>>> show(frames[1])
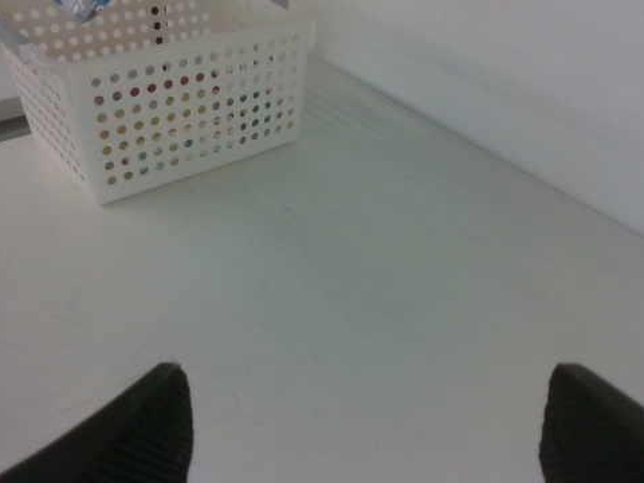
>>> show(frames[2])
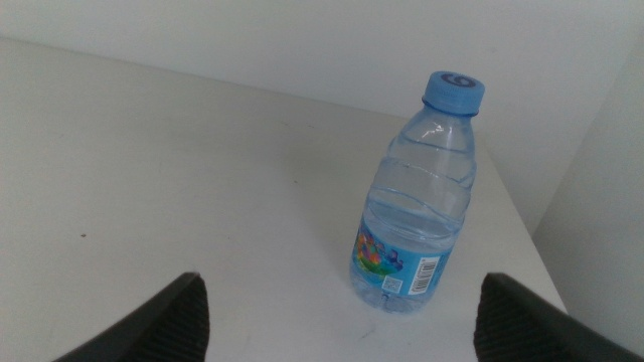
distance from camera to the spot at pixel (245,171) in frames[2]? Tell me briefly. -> Its depth is about 17.2 inches.
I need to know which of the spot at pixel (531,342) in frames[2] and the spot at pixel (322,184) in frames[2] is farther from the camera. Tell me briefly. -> Farther: the spot at pixel (322,184) in frames[2]
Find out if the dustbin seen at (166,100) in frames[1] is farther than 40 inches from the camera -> no
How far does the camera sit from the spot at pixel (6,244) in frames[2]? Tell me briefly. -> I'd say 12.1 inches.
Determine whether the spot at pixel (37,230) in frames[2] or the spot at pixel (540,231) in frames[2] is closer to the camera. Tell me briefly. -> I'd say the spot at pixel (37,230) in frames[2].
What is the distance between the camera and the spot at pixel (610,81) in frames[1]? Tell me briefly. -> Looks like 22.4 inches.
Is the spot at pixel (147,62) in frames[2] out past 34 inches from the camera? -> no
